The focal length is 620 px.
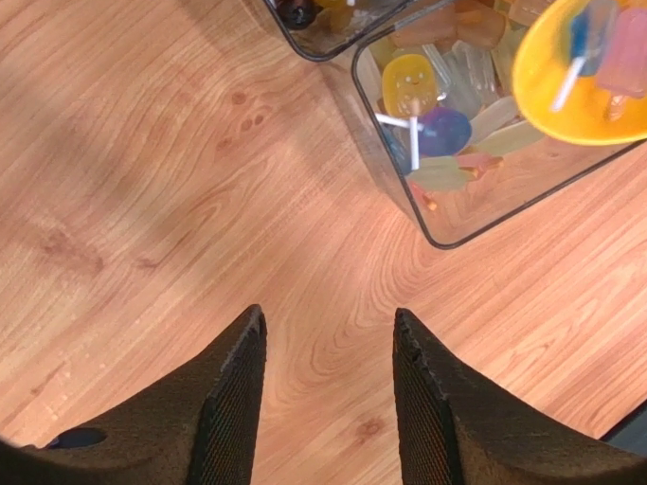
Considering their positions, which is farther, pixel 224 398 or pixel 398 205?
pixel 398 205

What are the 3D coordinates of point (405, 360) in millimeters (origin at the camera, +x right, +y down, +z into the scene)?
(16, 23, 122)

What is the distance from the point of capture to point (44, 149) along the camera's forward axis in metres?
0.23

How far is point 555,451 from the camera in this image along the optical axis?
0.223ft

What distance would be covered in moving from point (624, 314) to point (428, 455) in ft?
0.88

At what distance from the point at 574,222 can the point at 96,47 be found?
0.736ft

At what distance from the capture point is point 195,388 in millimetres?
94

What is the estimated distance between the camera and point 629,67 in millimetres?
207

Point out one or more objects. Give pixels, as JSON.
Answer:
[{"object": "clear divided bin", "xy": [436, 233]}]

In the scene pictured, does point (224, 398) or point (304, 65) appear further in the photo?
point (304, 65)

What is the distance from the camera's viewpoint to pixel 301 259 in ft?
0.89

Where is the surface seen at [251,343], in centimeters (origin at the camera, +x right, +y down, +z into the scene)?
(-1.4, 2.0, 12.1)

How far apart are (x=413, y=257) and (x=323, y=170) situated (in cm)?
6.0

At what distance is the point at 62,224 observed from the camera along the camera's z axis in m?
0.24

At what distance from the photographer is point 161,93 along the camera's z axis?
9.20 inches

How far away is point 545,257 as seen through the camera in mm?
298

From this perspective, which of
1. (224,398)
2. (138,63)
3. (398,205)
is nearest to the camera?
(224,398)

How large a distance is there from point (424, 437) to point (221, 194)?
0.17m
